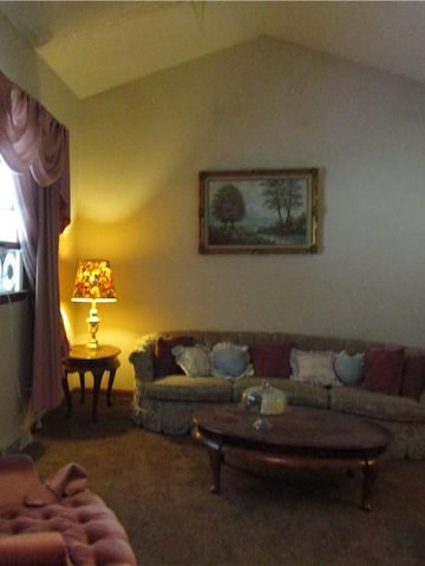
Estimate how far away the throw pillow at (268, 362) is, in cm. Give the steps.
Edges: (249, 348), (292, 348)
Physical span ≈ 35.8 cm
Apparent span = 292 − 249 = 43 px
Focal length ≈ 500 px
Distance from the camera = focal length × physical span ÷ apparent span = 500 × 35.8 ÷ 43 = 416.3 cm
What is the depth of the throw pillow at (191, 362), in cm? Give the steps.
Edges: (172, 354), (208, 354)
Physical span ≈ 29.6 cm
Apparent span = 208 − 172 = 36 px
Distance from the camera = focal length × physical span ÷ apparent span = 500 × 29.6 ÷ 36 = 411.1 cm
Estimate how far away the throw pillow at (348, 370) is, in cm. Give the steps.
Edges: (347, 352), (347, 386)
Physical span ≈ 26.6 cm
Apparent span = 386 − 352 = 34 px
Distance from the camera = focal length × physical span ÷ apparent span = 500 × 26.6 ÷ 34 = 391.2 cm
